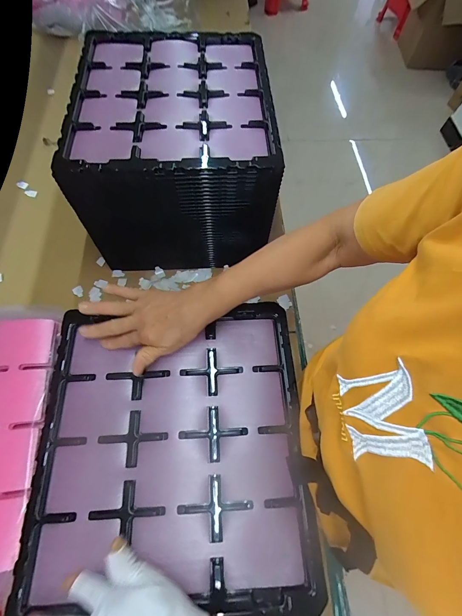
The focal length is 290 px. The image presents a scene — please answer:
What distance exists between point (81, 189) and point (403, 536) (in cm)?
51.5

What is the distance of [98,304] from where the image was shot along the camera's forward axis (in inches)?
15.73

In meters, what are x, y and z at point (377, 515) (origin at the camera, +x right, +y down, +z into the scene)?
(0.108, 0.153, 0.217)

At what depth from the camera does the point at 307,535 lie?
342mm

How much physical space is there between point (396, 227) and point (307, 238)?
115 millimetres

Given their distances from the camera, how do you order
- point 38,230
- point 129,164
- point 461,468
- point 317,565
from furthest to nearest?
1. point 38,230
2. point 129,164
3. point 317,565
4. point 461,468

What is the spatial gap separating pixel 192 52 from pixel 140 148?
0.219m

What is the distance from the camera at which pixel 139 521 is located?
0.341m

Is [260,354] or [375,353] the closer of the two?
[375,353]

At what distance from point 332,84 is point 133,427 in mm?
2572

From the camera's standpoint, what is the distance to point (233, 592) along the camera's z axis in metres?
0.320

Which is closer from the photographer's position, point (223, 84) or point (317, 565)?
point (317, 565)

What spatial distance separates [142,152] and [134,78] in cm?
15.6

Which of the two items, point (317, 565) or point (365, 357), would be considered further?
point (317, 565)

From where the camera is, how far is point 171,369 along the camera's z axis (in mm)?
417

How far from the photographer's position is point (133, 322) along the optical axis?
1.293 feet

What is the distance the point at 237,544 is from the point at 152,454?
0.141 meters

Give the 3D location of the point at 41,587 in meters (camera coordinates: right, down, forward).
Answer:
(-0.203, 0.300, 0.316)

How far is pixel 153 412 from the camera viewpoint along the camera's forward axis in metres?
0.392

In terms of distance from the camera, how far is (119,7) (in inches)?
27.17

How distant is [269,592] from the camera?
1.054ft

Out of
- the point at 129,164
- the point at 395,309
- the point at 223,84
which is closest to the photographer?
the point at 395,309

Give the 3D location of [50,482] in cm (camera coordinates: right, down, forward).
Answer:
(-21.7, 20.9, 35.3)
